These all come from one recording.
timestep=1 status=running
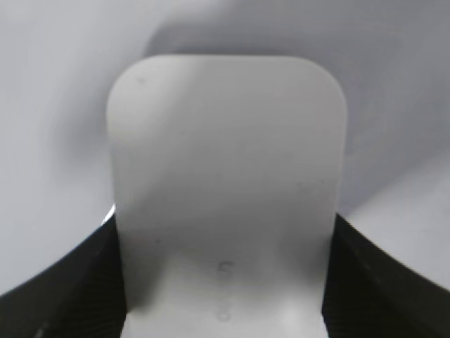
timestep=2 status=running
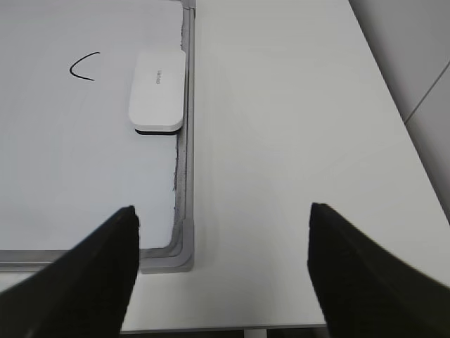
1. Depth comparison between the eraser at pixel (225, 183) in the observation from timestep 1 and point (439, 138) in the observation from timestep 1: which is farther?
Point (439, 138) in the observation from timestep 1.
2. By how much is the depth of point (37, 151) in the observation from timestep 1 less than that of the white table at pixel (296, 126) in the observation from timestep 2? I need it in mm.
294 mm.
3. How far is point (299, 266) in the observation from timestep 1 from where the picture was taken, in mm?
103 mm.
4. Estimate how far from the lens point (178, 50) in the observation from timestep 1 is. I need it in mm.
121 mm.
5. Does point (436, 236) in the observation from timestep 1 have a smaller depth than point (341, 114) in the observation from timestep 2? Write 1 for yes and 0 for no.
1
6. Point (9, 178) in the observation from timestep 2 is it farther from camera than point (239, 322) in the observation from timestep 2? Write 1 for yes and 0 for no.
1
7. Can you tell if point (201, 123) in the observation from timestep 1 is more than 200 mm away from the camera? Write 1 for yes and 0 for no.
0
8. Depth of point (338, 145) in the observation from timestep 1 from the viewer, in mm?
95 mm.
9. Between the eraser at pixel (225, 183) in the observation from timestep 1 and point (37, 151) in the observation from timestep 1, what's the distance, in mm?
86 mm.
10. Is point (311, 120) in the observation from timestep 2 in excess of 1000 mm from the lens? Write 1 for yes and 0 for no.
0
